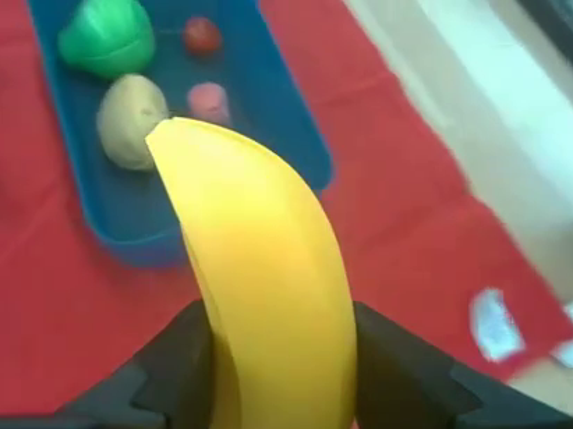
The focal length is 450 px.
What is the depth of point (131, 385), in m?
0.064
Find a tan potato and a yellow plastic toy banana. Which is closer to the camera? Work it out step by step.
Tan potato: pixel (134, 110), depth ≈ 26.4 cm
Yellow plastic toy banana: pixel (261, 243), depth ≈ 8.5 cm
Comparison: 8.5 < 26.4
Answer: yellow plastic toy banana
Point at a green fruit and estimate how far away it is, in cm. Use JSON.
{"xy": [106, 41], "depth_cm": 27.5}
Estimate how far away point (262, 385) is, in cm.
8.6
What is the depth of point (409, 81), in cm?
36.1
